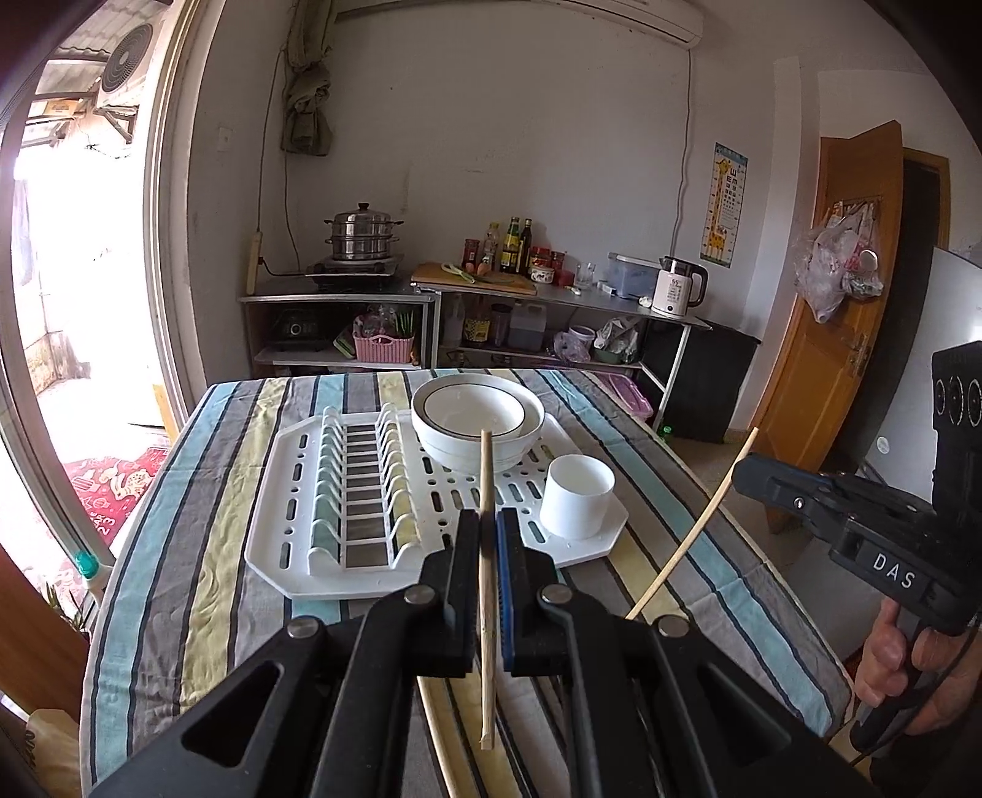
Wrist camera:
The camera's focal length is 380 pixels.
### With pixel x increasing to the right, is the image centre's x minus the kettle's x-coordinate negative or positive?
Negative.

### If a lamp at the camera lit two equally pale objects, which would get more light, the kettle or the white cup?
The white cup.

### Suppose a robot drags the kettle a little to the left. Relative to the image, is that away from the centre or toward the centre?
Toward the centre.

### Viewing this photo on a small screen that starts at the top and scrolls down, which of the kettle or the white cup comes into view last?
The white cup.

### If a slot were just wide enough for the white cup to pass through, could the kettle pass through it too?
No.

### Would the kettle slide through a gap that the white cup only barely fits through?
No.

